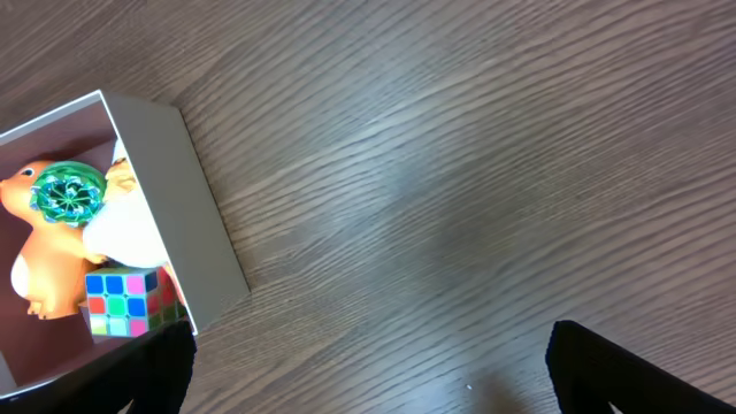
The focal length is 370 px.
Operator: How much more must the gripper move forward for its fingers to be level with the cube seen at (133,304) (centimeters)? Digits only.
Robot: 18.0
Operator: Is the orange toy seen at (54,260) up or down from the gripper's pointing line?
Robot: down
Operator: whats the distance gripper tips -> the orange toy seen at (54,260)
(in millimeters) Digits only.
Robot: 347
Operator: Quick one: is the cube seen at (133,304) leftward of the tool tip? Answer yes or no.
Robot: Yes.
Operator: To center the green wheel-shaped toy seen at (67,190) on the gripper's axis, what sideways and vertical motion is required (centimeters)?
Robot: left by 24.7, down by 4.4
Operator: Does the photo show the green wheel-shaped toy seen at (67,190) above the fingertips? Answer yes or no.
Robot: Yes.
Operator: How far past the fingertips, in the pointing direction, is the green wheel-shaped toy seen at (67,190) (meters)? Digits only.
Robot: 0.209
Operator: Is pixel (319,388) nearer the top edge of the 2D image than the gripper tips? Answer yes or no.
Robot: No.
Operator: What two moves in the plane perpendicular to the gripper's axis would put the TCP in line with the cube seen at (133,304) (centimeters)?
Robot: left by 19.9, down by 13.8
